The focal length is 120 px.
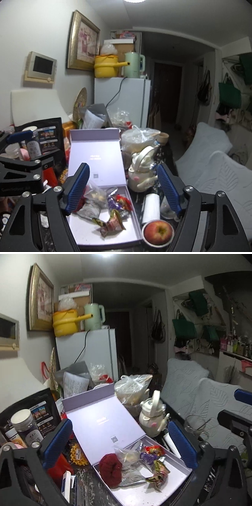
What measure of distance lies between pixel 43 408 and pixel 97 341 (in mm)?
766

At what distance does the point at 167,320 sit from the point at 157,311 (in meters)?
0.432

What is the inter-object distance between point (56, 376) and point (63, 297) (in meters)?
0.874

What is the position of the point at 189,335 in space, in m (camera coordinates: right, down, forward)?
(1.055, -0.741, 1.664)

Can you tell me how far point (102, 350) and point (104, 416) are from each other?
0.686 meters

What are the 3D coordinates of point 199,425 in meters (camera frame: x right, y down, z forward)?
(0.280, 0.166, 0.361)

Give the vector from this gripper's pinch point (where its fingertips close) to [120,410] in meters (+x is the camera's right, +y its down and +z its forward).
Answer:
(-0.014, 0.080, 0.334)

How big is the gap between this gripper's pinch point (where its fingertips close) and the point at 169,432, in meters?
0.059

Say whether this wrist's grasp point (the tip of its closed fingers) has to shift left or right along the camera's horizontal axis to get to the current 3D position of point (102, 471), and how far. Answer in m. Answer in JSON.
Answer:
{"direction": "left", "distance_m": 0.056}

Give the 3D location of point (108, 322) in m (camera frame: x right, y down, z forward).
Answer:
(-0.547, -1.848, 3.487)

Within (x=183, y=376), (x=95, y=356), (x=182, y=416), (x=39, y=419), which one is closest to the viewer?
(x=39, y=419)

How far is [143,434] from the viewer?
0.405m

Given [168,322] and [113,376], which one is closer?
[113,376]

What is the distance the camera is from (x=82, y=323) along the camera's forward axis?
3.297ft

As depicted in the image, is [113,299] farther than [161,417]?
Yes

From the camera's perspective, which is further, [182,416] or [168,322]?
[168,322]

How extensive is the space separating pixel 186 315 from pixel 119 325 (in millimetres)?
2333

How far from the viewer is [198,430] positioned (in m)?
0.332

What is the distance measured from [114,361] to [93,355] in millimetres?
199

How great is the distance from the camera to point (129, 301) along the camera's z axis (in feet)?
8.297

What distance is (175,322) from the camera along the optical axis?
1.634 m

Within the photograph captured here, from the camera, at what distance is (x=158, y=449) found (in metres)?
0.328

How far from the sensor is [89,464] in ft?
1.024

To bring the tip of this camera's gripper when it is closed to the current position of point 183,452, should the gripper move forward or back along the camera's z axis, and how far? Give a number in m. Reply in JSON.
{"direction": "back", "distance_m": 0.055}

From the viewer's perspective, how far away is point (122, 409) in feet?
1.540

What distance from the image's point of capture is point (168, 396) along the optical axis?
3.175ft

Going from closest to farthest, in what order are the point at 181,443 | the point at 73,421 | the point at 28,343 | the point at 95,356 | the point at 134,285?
1. the point at 181,443
2. the point at 73,421
3. the point at 28,343
4. the point at 95,356
5. the point at 134,285
